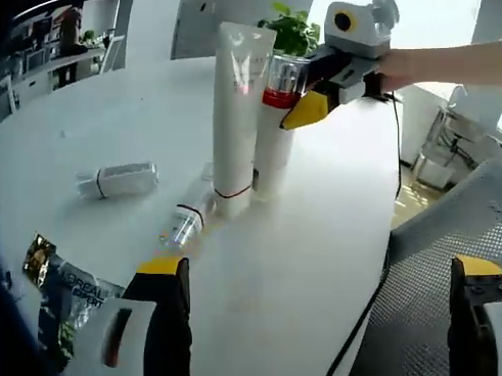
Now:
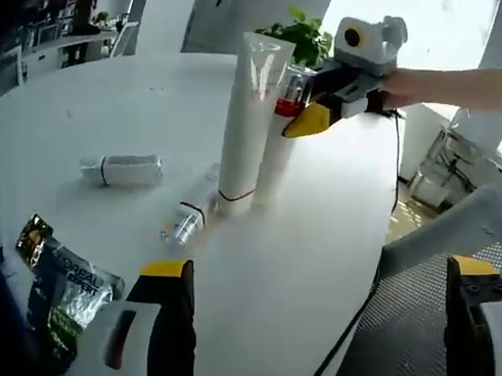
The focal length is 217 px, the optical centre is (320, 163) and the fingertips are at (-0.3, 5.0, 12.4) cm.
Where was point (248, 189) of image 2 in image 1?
[245, 185]
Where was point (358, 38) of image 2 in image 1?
[349, 21]
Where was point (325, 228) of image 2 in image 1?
[329, 218]
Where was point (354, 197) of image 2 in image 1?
[356, 184]
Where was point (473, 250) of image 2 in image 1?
[485, 228]
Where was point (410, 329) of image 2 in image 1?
[425, 315]
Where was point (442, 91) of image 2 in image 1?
[439, 69]
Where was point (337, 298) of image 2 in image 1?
[345, 290]
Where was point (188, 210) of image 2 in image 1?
[185, 212]
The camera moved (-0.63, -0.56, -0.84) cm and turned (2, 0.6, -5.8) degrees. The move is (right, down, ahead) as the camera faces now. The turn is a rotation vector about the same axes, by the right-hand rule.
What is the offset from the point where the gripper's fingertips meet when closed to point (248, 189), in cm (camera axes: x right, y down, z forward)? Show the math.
Match in image 1: (245, 185)
Lens distortion: small
Without the rotation = (245, 185) rotated by (-2, -0.6, 5.8) degrees = (240, 185)
Shift in x = 240 - 248 = -8 px, too small to triangulate
Depth ≈ 21.7 cm
Right of the camera ≈ -7.5 cm
Down from the camera ≈ 2.7 cm
From the fingertips = (right, down, depth) - fingertips = (-7.5, 2.7, 21.7) - (-0.3, 5.0, 12.4) = (-7.2, -2.3, 9.3) cm
If I closed now, would that point be between the fingertips? no
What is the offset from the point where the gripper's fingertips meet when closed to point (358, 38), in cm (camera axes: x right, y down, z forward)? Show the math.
Match in image 1: (349, 21)
Lens distortion: too large to triangulate
Depth ≈ 21.7 cm
Right of the camera ≈ 4.4 cm
Down from the camera ≈ -14.4 cm
From the fingertips = (right, down, depth) - fingertips = (4.4, -14.4, 21.7) - (-0.3, 5.0, 12.4) = (4.7, -19.4, 9.3) cm
If I closed now, would that point be between the fingertips? no
